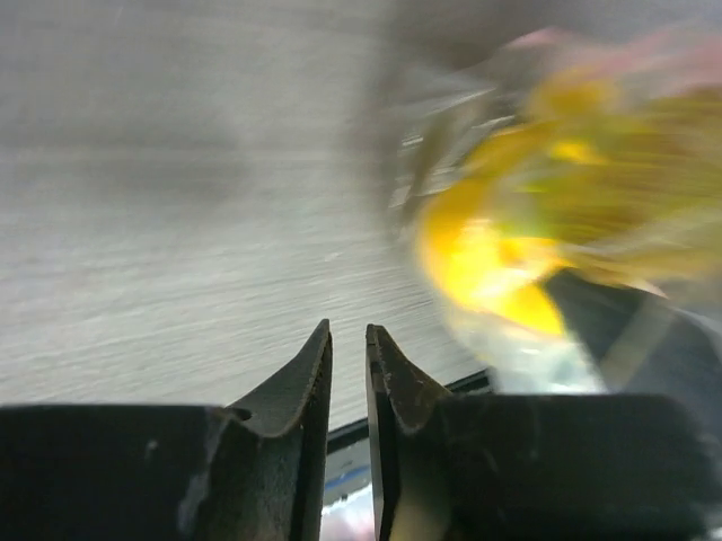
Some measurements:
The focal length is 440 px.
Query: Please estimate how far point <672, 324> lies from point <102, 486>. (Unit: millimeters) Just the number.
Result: 162
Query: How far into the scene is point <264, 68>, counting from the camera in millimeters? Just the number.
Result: 129
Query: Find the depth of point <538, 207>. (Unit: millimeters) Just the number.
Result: 179
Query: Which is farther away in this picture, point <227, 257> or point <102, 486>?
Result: point <227, 257>
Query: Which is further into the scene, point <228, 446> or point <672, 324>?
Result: point <672, 324>
